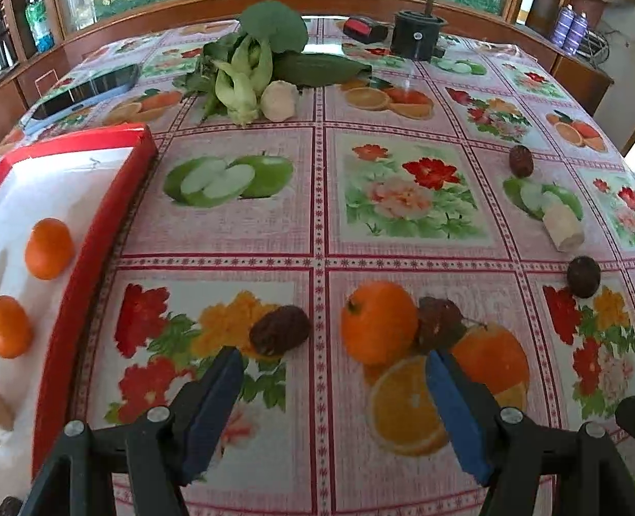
distance the dark wrinkled fruit @ (441, 325) to the tablecloth @ (318, 227) (centimeters)	8.4
farther from lens, the dark wrinkled fruit @ (441, 325) or the tablecloth @ (318, 227)	tablecloth
spatial distance the surface at (191, 23) to the surface at (398, 151) (centimeters)	110.2
camera depth of the surface at (564, 336) (centimeters)	14.0
distance camera to the surface at (398, 151) (centimeters)	21.5
camera range gap the surface at (191, 23) over the surface at (315, 447) (centimeters)	71.4
depth at the surface at (324, 103) (centimeters)	24.6
